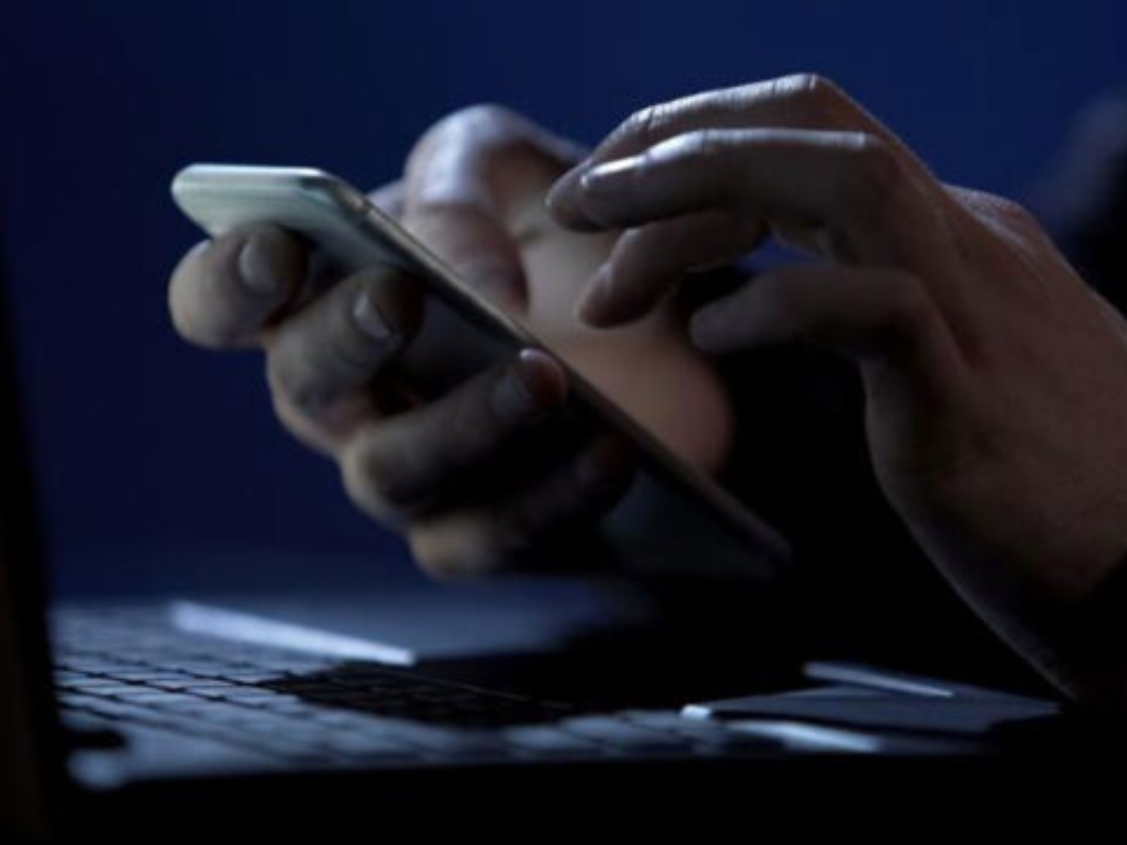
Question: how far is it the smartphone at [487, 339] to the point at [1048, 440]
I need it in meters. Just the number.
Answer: 0.110

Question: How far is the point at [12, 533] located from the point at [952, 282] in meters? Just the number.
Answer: 0.191

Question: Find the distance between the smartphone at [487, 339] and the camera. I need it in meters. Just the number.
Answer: 0.481

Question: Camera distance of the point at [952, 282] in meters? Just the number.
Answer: 0.439

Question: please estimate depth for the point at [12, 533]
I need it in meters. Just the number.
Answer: 0.303

